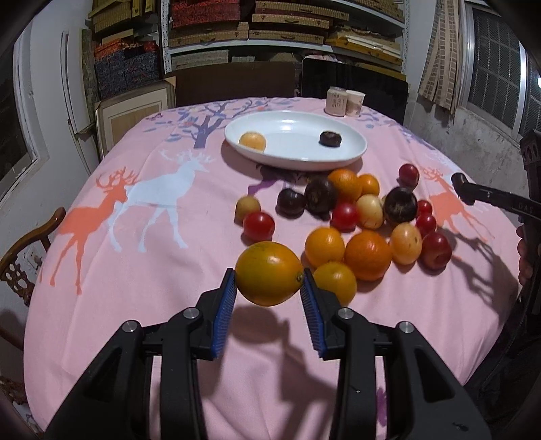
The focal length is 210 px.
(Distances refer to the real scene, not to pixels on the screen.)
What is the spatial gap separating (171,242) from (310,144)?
0.982 feet

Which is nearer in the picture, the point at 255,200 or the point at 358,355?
the point at 358,355

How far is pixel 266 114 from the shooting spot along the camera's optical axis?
0.42 meters

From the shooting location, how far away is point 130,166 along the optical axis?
30.0 centimetres

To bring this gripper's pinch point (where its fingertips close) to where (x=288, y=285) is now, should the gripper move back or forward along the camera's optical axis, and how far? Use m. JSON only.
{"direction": "back", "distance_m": 0.030}

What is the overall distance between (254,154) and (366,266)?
0.663 ft

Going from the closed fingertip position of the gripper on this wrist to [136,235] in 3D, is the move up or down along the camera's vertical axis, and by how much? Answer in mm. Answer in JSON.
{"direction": "up", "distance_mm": 21}

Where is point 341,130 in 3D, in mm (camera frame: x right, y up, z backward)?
(156, 194, -389)

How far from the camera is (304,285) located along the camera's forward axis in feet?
0.34

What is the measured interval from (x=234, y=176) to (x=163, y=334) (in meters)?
0.26

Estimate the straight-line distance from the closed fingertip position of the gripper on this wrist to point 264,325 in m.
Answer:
0.04

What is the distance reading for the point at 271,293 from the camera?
9.9 cm

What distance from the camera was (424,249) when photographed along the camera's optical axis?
17.4 cm

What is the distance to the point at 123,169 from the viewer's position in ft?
0.96

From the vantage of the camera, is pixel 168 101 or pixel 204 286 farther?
pixel 168 101

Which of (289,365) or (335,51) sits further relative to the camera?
(335,51)

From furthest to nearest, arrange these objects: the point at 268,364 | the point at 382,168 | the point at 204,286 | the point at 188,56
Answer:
the point at 188,56
the point at 382,168
the point at 204,286
the point at 268,364

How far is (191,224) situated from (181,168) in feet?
0.41

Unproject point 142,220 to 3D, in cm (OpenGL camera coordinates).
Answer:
(-15.0, 0.3, -21.8)

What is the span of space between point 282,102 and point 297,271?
0.68 meters

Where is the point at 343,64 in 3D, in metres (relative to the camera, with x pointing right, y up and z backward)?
(0.536, 1.125, -1.083)

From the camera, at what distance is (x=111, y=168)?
29.3cm

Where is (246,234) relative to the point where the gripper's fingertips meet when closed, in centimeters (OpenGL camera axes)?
(-2.0, 2.4, -6.7)

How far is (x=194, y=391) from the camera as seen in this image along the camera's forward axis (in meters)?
0.04

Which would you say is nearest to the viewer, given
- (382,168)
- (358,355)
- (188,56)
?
(358,355)

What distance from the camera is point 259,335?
0.443 ft

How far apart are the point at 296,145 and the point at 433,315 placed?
0.34 m
